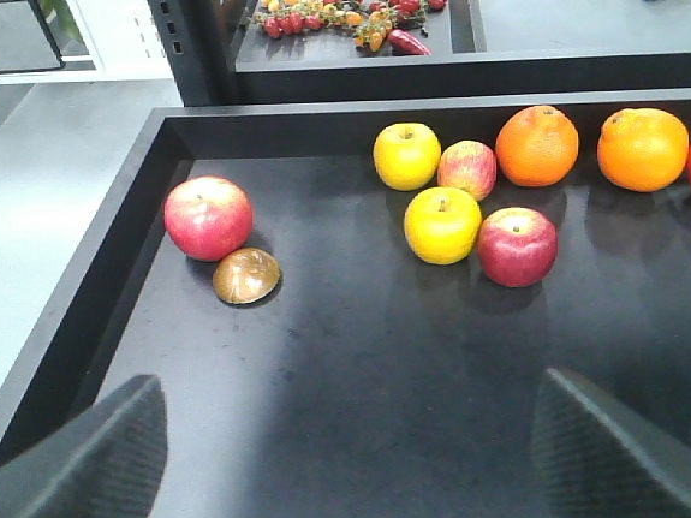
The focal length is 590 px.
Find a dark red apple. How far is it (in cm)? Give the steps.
Pixel: (207, 210)
Opposite edges: (172, 240), (243, 192)
Size in the image = √((243 − 172)² + (240 − 192)²) = 86 px
Actual size ≈ 9.0 cm
Depth = focal length × actual size / size in the image = 590 × 9.0 / 86 = 61.7 cm
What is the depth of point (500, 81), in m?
0.810
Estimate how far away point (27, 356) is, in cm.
51.7
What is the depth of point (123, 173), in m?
0.685
